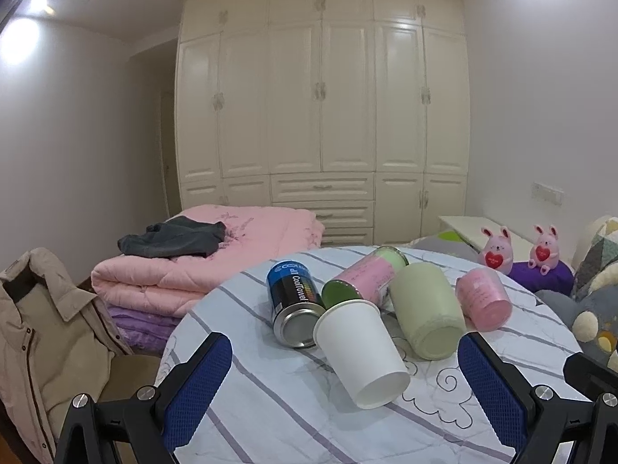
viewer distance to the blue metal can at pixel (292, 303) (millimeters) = 280
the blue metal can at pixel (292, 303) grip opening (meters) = 0.05
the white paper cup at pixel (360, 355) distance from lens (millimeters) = 216
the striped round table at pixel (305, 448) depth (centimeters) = 18
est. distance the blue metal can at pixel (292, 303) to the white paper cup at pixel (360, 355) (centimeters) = 10
